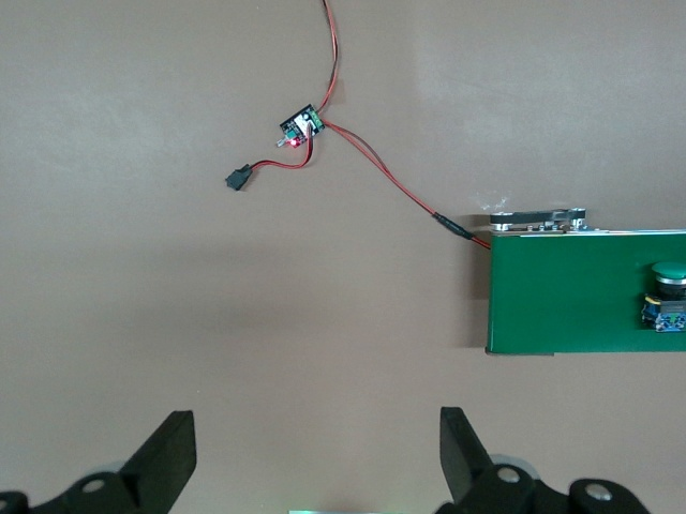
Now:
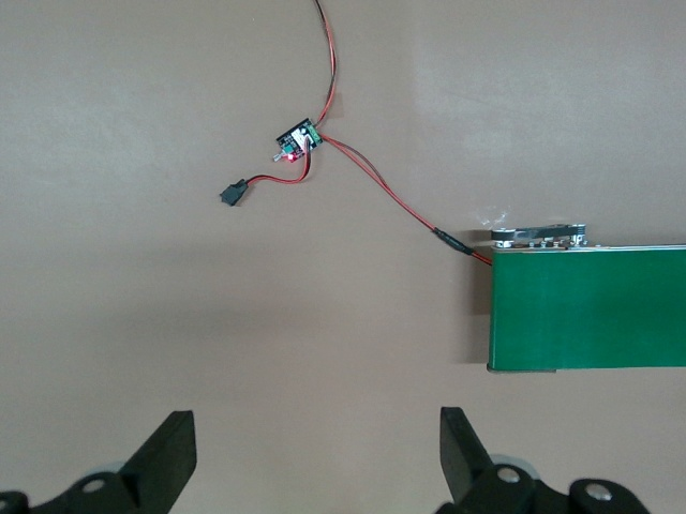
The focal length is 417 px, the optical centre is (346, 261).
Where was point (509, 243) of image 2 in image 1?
[507, 226]
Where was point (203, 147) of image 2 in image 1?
[209, 133]
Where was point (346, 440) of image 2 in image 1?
[348, 422]
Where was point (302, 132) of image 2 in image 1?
[305, 118]
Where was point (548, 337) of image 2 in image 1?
[546, 321]
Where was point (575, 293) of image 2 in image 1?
[573, 277]
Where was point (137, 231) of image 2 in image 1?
[147, 215]
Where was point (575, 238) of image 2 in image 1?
[574, 222]
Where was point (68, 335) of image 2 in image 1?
[81, 315]
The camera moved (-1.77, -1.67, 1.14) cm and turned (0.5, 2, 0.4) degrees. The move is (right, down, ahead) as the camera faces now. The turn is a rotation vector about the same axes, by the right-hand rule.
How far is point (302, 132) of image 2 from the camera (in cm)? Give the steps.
Match in image 1: (305, 118)
Lens distortion: small
Without the rotation = (305, 118) rotated by (-0.5, -2, -0.4) degrees = (289, 122)
Disparity in x = 289 - 302 = -13 px
Pixels from centre = 289 - 346 = -57 px
Depth = (focal length × move right - pixels from centre × move ahead) / disparity = (417 × (-1.77) - (-57) × 1.14) / (-13) = (-738.09 - (-64.98)) / (-13) = -673.11 / (-13) = 51.8 cm
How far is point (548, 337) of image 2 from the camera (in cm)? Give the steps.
Match in image 1: (546, 321)
Lens distortion: small
Without the rotation = (546, 321) rotated by (-0.5, -2, -0.4) degrees = (529, 322)
Disparity in x = 529 - 548 = -19 px
Pixels from centre = 529 - 346 = 183 px
Depth = (focal length × move right - pixels from centre × move ahead) / disparity = (417 × (-1.77) - 183 × 1.14) / (-19) = (-738.09 - 208.62) / (-19) = -946.71 / (-19) = 49.8 cm
